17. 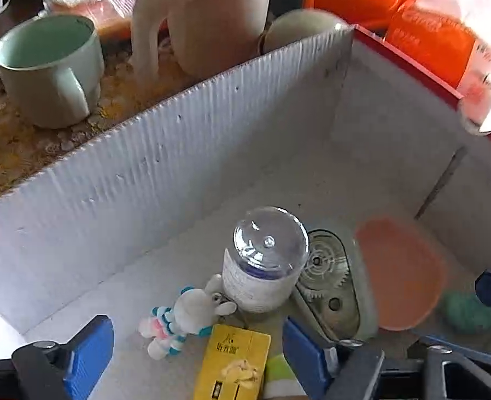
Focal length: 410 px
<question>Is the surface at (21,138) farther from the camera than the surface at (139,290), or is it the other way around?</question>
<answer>The surface at (21,138)</answer>
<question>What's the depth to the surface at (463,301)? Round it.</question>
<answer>0.24 m</answer>
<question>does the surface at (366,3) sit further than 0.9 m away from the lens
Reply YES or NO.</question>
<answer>NO</answer>
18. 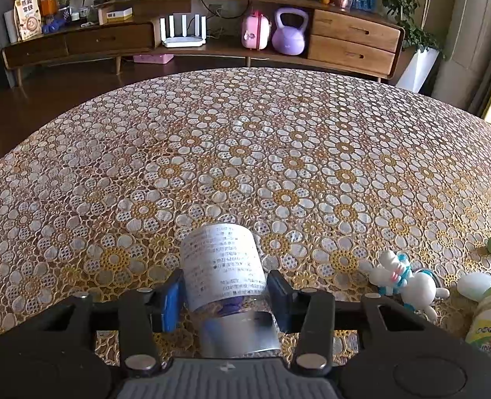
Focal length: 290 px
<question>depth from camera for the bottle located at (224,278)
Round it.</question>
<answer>0.12 m</answer>
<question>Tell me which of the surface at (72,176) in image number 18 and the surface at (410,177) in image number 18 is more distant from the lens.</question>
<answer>The surface at (410,177) in image number 18</answer>
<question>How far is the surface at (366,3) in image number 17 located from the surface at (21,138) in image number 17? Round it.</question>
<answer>0.36 m</answer>
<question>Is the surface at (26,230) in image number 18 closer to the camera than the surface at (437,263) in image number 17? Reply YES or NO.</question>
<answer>YES</answer>
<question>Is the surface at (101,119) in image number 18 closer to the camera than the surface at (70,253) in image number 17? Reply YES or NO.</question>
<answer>NO</answer>
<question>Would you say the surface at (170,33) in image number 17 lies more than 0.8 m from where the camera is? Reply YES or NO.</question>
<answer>NO</answer>
